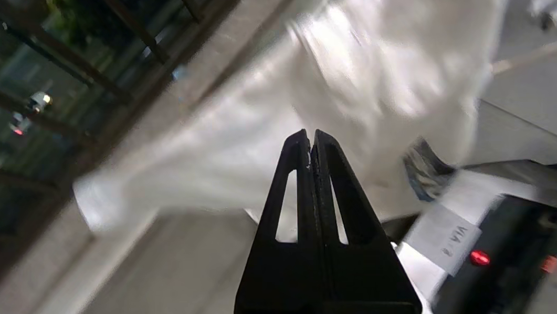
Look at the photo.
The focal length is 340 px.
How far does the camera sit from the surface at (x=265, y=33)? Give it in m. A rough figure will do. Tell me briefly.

The camera is 0.90 meters from the surface at (x=265, y=33).

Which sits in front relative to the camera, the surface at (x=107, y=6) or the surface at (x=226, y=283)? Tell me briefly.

The surface at (x=107, y=6) is nearer the lens.

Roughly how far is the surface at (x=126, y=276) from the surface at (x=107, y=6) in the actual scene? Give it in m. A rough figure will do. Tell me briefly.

Straight line: 0.73 meters.

